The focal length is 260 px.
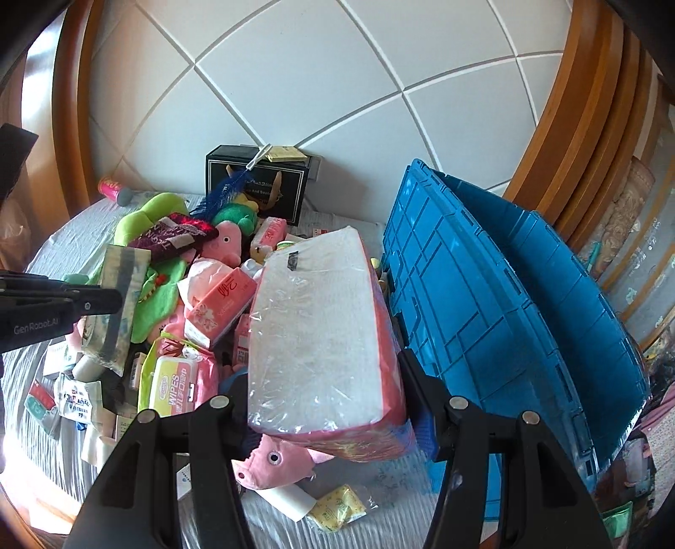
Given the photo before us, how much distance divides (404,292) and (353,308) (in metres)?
0.365

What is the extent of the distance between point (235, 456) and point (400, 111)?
0.793m

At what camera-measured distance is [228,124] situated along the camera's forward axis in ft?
1.984

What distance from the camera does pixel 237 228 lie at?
511mm

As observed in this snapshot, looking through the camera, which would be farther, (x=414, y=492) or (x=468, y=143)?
(x=468, y=143)

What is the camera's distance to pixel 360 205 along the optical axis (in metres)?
0.821

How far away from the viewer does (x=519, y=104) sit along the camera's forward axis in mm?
515

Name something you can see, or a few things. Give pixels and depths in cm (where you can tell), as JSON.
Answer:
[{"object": "pink plush pig", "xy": [274, 460], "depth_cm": 24.0}, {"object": "blue crate", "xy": [506, 304], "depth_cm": 22.0}, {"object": "large plastic-wrapped tissue pack", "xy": [317, 334], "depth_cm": 8.5}, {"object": "small yellow packet", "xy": [338, 511]}, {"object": "pink tissue packet", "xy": [220, 304], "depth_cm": 32.7}, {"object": "grey bed sheet", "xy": [380, 524]}]

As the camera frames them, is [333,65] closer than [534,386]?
No

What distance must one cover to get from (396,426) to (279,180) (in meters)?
0.645

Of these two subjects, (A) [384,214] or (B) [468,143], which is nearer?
(B) [468,143]

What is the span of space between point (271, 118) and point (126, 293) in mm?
657

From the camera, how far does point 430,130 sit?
24.90 inches

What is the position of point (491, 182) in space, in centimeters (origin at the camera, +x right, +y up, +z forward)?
(54.0, 36.4, 73.7)

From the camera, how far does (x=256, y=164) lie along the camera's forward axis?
581mm

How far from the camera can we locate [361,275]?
0.096m

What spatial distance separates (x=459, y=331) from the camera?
0.279m

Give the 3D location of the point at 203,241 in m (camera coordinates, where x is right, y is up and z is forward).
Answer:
(-0.258, 0.087, 0.451)
